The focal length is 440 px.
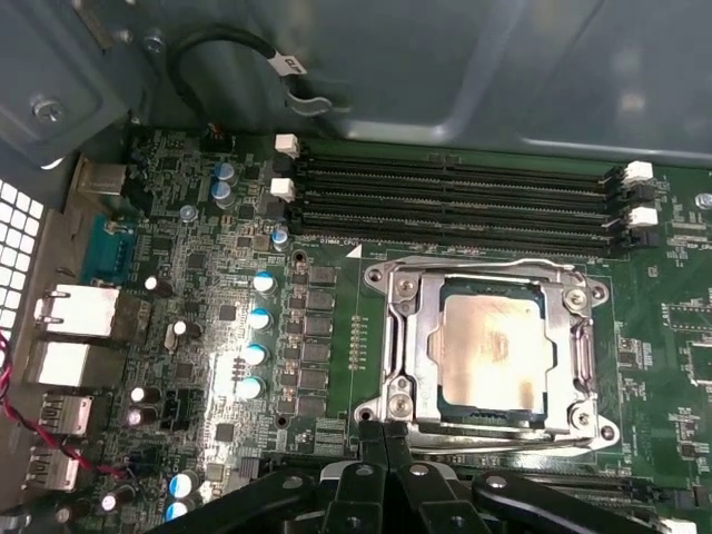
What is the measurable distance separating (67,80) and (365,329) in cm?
12.8

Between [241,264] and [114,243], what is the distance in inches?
2.05

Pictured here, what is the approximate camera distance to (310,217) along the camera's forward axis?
18.6cm

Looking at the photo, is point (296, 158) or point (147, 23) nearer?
point (147, 23)

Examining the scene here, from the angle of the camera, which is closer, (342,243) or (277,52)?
(277,52)

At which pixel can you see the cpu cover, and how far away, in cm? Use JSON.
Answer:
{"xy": [408, 335], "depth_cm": 17.4}

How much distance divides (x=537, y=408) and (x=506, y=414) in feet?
0.038

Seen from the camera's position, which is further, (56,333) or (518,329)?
(518,329)

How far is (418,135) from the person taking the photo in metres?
0.199

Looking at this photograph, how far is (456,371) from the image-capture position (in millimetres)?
168

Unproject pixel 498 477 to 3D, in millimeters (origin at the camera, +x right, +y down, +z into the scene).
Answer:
(37, 52, 110)

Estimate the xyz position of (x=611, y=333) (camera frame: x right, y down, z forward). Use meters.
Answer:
(0.106, 0.025, 0.181)

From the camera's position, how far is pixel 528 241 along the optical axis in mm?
187

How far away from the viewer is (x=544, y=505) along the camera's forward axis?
9.8 cm

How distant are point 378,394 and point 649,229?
4.98 inches

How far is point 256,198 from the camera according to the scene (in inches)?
7.57

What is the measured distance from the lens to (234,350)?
0.175 m

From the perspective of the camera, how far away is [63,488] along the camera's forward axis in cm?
14.8

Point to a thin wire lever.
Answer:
[490, 264]
